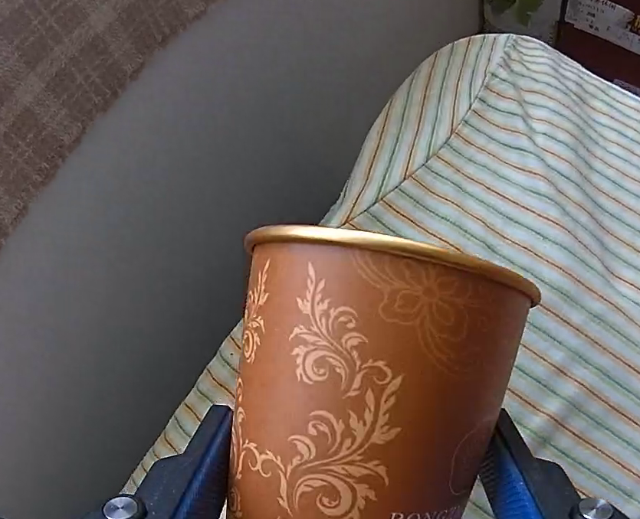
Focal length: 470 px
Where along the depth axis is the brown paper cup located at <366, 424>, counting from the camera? 3 inches
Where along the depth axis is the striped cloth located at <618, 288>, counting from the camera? 7 inches
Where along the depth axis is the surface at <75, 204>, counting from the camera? 9 inches
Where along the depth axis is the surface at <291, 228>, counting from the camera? 3 inches
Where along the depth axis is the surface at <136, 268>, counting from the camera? 11 inches
